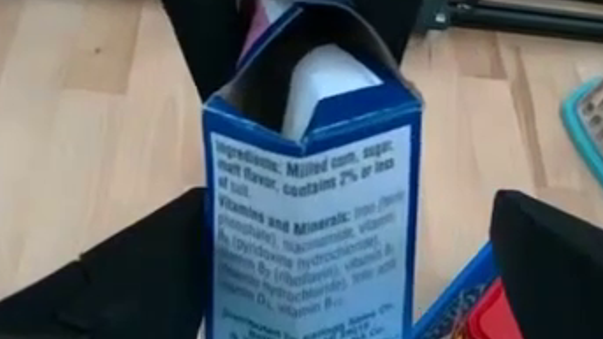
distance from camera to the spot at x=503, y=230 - 4.0 inches
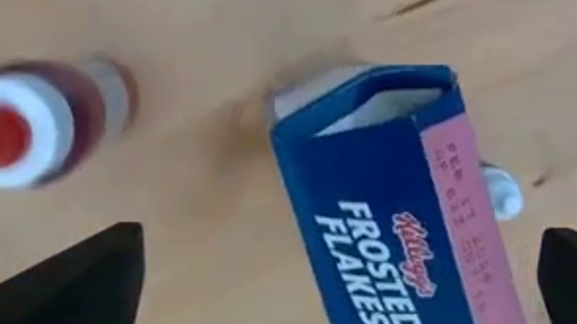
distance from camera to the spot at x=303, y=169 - 5.2 inches
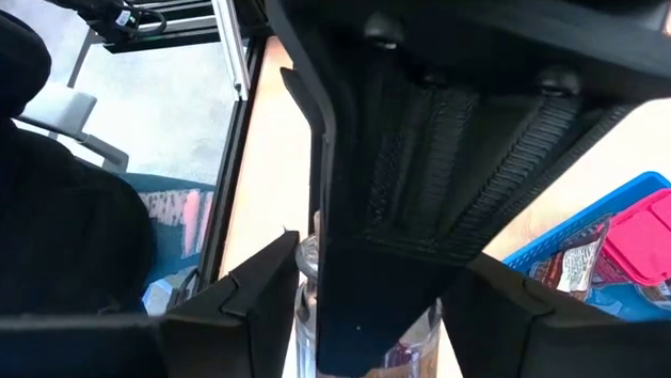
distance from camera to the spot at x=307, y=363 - 3.6 inches
